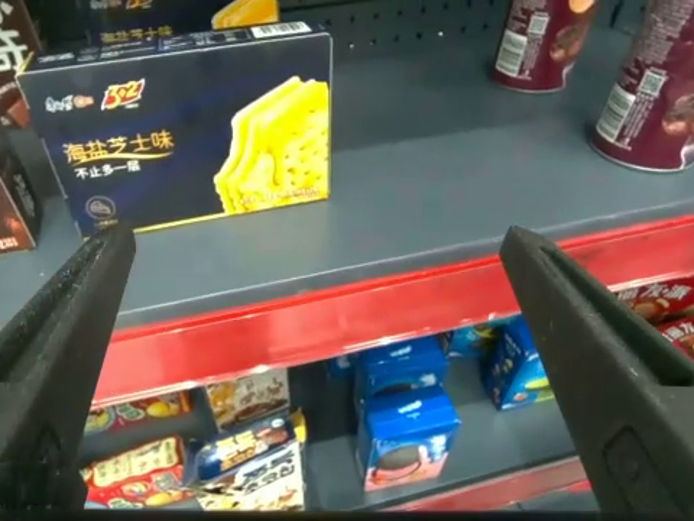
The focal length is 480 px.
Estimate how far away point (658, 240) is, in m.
0.301
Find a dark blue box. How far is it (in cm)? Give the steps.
Position in the image: (193, 138)
Edge pixels: (50, 151), (331, 105)
Apparent size = √((331 - 50)² + (151 - 105)²) = 285 px
Physical size ≈ 15.5 cm
Depth = focal length × physical size / apparent size = 480 × 15.5 / 285 = 26.1 cm
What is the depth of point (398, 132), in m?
0.380
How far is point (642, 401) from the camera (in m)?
0.074
